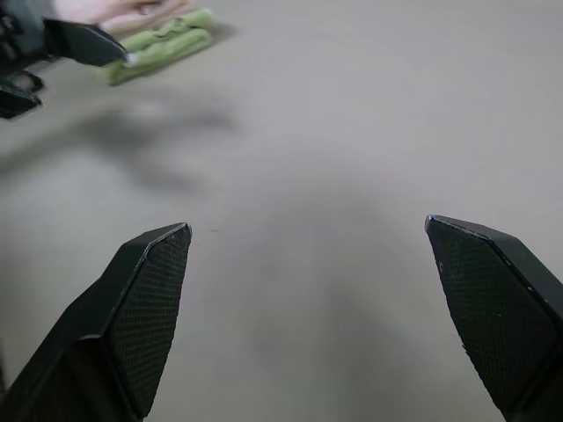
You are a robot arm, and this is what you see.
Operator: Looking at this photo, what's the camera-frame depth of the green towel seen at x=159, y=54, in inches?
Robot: 17.4
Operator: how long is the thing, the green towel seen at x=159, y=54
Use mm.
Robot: 153
